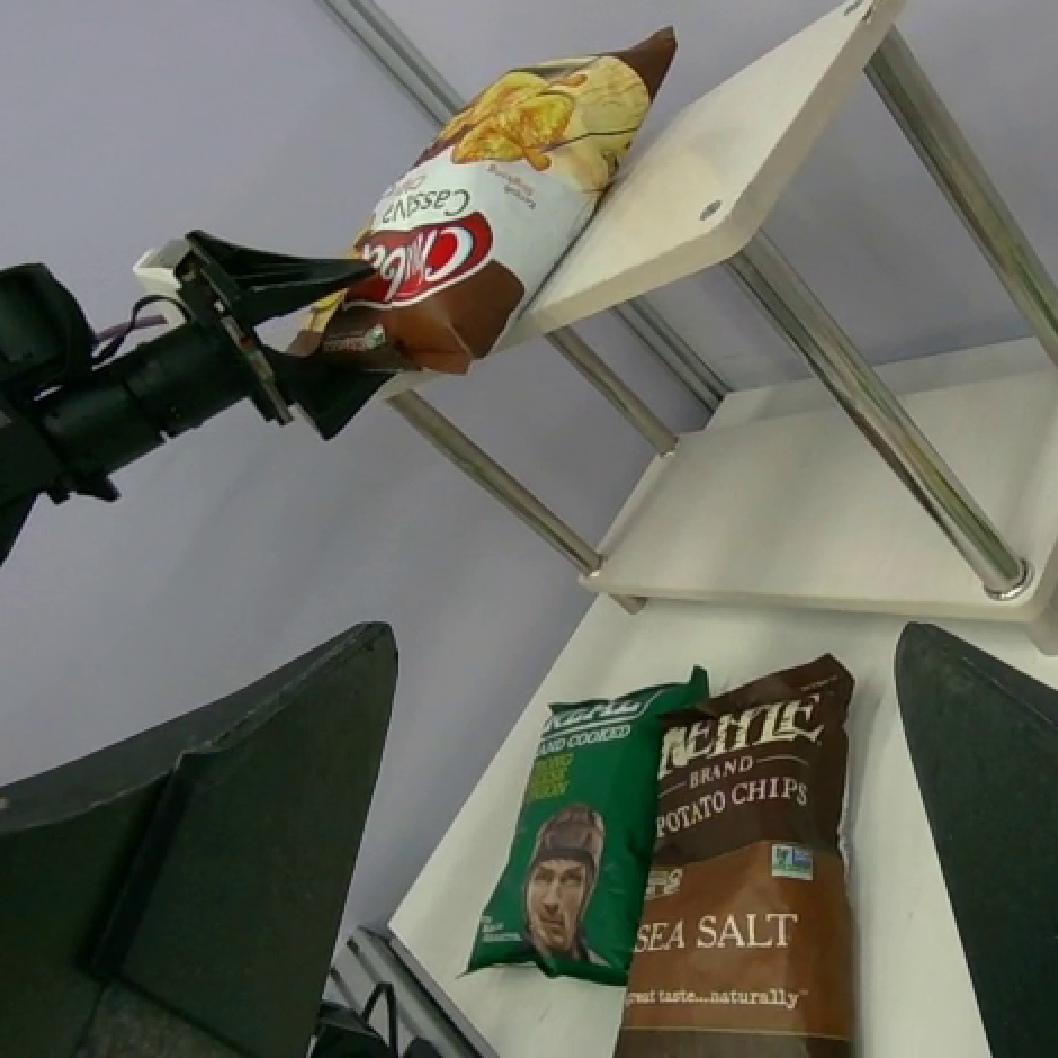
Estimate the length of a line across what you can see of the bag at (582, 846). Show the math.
True size ≈ 21.0 cm
Edges: (546, 972), (626, 695)
Apparent size = √((626 - 546)² + (972 - 695)²) = 288 px
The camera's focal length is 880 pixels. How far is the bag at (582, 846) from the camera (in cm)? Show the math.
Depth = focal length × true size / apparent size = 880 × 21.0 / 288 = 64.2 cm
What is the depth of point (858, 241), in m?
0.793
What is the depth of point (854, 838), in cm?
55.7
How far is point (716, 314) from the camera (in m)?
0.994
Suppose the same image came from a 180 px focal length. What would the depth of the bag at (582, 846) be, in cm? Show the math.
Depth = focal length × true size / apparent size = 180 × 21.0 / 288 = 13.1 cm
